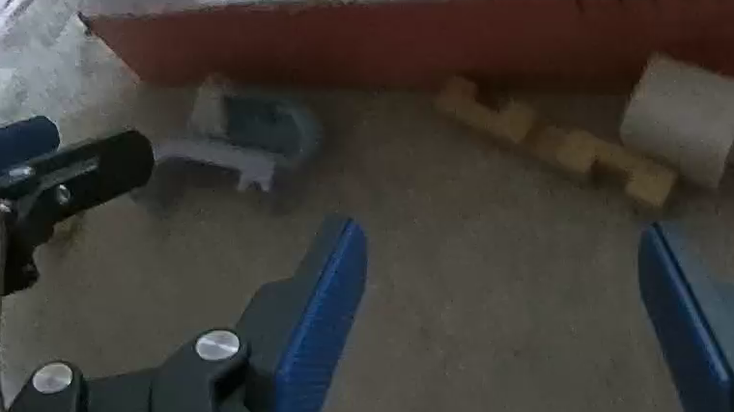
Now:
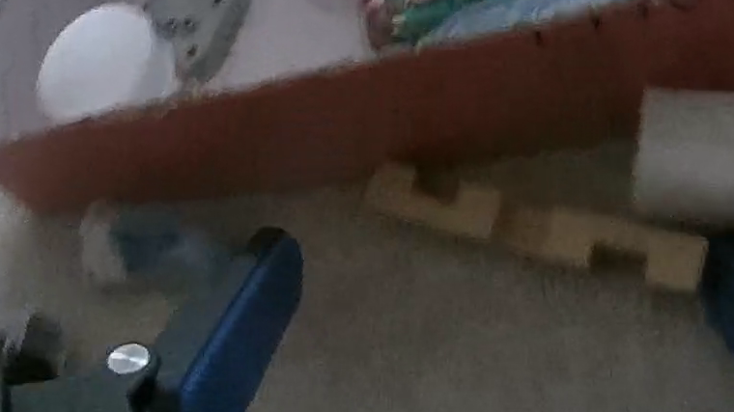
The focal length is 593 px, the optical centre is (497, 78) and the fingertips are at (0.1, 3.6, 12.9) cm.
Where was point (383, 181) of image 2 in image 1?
[451, 89]
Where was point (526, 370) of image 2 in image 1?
[527, 247]
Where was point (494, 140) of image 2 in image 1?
[539, 73]
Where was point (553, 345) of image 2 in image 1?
[551, 232]
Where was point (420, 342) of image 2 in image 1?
[452, 216]
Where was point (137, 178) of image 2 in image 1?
[254, 60]
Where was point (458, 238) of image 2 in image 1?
[497, 140]
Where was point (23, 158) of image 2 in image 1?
[155, 32]
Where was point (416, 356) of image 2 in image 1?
[447, 226]
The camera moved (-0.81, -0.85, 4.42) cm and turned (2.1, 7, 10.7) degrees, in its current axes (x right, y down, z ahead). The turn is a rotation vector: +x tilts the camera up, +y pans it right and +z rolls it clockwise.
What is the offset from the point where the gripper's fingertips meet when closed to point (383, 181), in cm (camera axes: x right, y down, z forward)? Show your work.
Match in image 1: (451, 89)
Lens distortion: small
Without the rotation = (451, 89) rotated by (-2.1, -7, -10.7) degrees = (382, 126)
Disparity in y = 126 - 181 = -55 px
Pixels from centre = 126 - 78 = 48 px
Depth = (focal length * move down - pixels from centre * move ahead) / disparity = (593 * (-0.85) - 48 * 4.42) / (-55) = (-504.05 - 212.16) / (-55) = -716.21 / (-55) = 13.0 cm
Right of the camera = (x - centre x) * depth / focal length = (383 - 497) * 13.0 / 593 = -2.5 cm
Down from the camera = (y - centre y) * depth / focal length = (181 - 78) * 13.0 / 593 = 2.3 cm
Offset = (right, down, depth) - fingertips = (-2.5, 2.3, 13.0) - (0.1, 3.6, 12.9) = (-2.6, -1.3, 0.1) cm
Would the fingertips close on that exact spot? maybe
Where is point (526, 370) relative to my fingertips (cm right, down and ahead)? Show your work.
Match in image 1: (527, 247)
Lens distortion: too large to triangulate
Estimated depth: about 11.2 cm
Right of the camera: about 0.6 cm
Down from the camera: about 6.0 cm
Offset = (right, down, depth) - fingertips = (0.6, 6.0, 11.2) - (0.1, 3.6, 12.9) = (0.5, 2.4, -1.7) cm
Would the fingertips close on that exact spot? no
